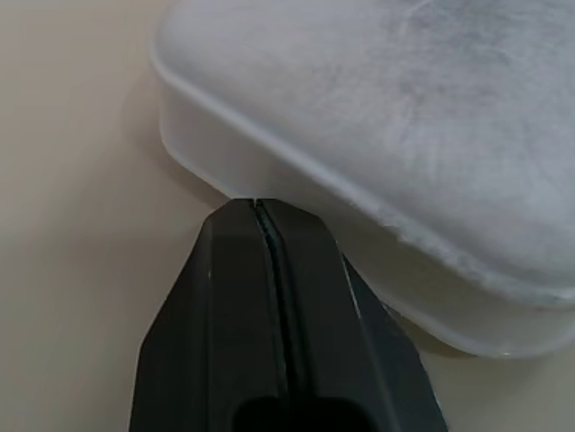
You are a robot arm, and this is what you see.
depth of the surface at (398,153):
8.4 cm.
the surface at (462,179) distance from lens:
8.2 cm.
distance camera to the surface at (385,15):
10.0 cm.
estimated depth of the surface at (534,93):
9.4 cm.
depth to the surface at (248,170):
9.9 cm.
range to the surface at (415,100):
8.9 cm.
